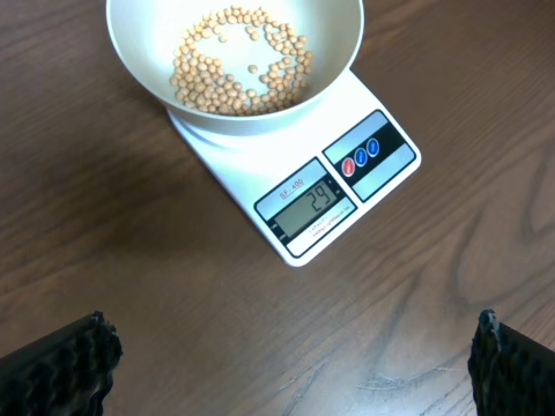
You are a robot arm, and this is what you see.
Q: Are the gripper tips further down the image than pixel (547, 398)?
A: Nope.
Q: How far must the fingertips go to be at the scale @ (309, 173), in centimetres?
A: About 21.9 cm.
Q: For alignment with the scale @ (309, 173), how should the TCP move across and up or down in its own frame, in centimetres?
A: It's 1.0 cm to the right and 3.7 cm down in the gripper's frame.
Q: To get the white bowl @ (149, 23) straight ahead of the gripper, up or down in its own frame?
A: Move the gripper up.
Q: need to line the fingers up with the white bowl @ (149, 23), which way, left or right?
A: Going by the photo, left.
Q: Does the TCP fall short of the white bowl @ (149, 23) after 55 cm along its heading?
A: nope
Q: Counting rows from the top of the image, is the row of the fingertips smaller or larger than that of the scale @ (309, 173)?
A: The row number is larger for the fingertips.
